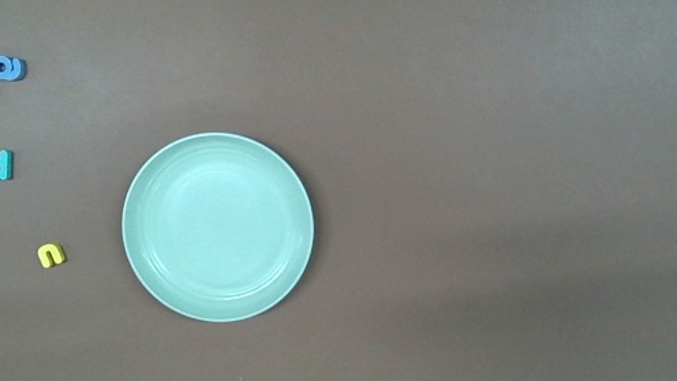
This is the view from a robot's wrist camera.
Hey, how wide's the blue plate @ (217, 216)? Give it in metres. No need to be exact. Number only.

0.20

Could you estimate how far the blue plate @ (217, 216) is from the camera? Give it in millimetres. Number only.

564

